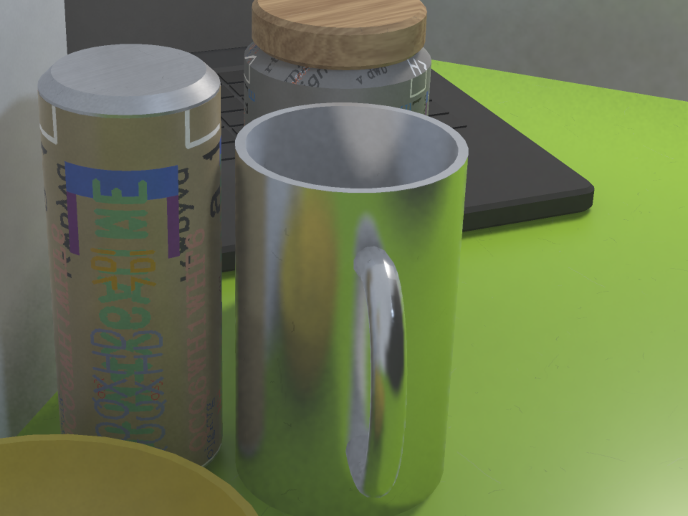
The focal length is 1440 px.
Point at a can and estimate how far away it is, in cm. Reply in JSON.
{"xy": [135, 245], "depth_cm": 41.8}
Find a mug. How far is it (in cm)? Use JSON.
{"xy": [324, 309], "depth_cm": 41.6}
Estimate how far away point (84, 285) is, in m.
0.43
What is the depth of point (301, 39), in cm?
48.6
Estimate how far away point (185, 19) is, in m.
0.78
